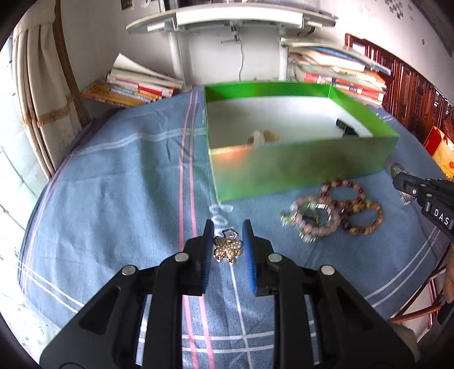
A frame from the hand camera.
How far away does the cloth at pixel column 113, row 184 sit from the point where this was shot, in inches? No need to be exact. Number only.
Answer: 9
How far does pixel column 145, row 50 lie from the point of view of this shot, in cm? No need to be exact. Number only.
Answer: 43
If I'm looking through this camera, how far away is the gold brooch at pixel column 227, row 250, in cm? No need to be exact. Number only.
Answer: 12
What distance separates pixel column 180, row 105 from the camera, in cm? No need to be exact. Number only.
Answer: 40
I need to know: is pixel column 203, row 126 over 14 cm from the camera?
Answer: Yes.
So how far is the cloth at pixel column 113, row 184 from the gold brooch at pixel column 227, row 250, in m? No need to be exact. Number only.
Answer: 0.21
